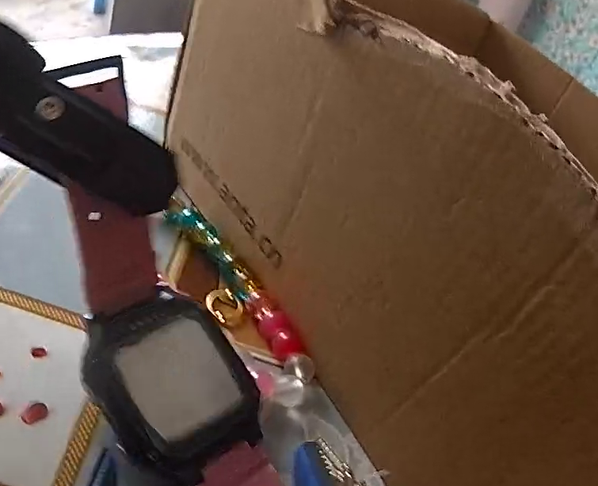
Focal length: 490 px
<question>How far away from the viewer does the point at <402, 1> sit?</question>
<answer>Somewhere near 27.2 cm.</answer>
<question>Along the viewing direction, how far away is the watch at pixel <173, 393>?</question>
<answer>Close to 12.2 cm.</answer>
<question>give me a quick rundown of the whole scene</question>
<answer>A brown cardboard box with a ragged top edge fills much of the right side. On the left is a square-faced watch with a dull red strap, with a string of colourful shiny beads between it and the box. A black gripper part reaches in from the upper left, and a few small red pieces lie on the surface at lower left.</answer>
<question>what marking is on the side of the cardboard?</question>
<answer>It has a dark printed web address that looks like www.anta.cn.</answer>
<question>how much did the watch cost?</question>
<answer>Can't tell, the photo doesn't show what was paid for the watch.</answer>
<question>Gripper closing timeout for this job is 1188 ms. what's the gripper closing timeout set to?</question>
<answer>The gripper closing timeout is 1188 ms.</answer>
